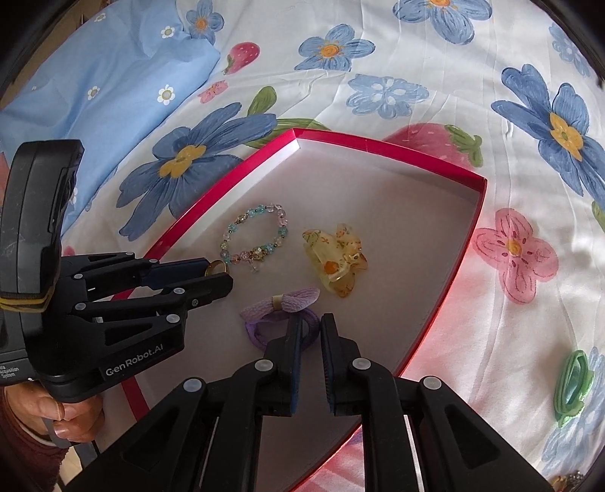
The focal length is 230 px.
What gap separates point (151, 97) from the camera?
344 mm

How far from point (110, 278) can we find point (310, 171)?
19.9 cm

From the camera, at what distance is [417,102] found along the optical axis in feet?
0.75

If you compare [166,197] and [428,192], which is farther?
[166,197]

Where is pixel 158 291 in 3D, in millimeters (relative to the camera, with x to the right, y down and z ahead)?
(-135, 30, 178)

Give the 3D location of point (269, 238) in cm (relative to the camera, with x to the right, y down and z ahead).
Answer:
(-3.0, -1.7, 18.4)

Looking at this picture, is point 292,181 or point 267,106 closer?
point 292,181

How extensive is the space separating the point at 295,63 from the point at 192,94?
0.27 metres

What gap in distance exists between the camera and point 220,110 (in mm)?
335

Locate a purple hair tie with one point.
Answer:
[280, 316]

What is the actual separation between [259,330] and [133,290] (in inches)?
5.74

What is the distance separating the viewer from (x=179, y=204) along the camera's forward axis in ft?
0.77

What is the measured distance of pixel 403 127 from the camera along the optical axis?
0.22m

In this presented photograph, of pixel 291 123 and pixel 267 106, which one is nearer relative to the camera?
pixel 291 123

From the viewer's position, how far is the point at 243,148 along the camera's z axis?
0.26m

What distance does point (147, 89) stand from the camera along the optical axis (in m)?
0.33

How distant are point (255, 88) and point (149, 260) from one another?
0.36m

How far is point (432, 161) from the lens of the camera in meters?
0.16
